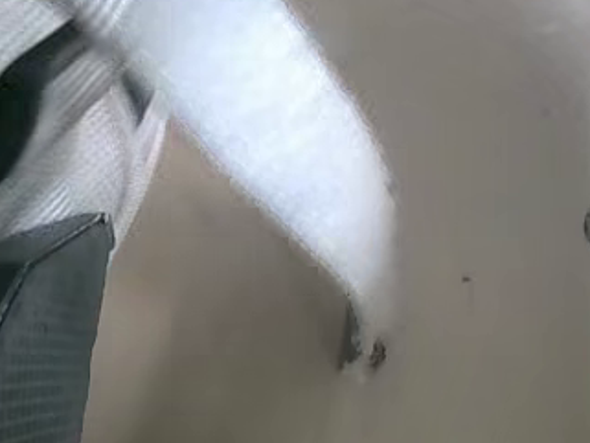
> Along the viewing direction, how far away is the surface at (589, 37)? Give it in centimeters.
Approximately 25.5 cm
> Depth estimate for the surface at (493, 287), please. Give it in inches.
Approximately 6.2 in
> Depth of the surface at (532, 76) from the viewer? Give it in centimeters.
Approximately 22.4 cm
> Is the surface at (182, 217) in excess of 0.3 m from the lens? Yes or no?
No
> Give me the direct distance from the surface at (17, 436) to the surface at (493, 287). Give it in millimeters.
Approximately 115 mm
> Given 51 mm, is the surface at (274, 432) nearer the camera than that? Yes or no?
No
